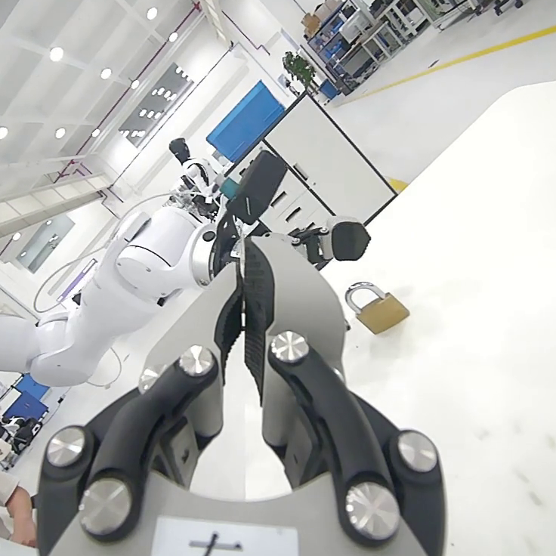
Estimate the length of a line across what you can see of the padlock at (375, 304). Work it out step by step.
True span: about 4.2 cm
Opposite edges: (359, 321), (387, 292)
Apparent span = sqrt((387 - 359)^2 + (321 - 292)^2) = 40 px
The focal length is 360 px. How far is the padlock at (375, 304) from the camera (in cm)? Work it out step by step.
Depth = focal length * true span / apparent span = 360 * 4.2 / 40 = 37.8 cm
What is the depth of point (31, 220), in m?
5.71
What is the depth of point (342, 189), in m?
2.38
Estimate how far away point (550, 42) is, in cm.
215.3
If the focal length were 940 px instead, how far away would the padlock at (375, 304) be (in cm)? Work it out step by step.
Depth = focal length * true span / apparent span = 940 * 4.2 / 40 = 98.7 cm
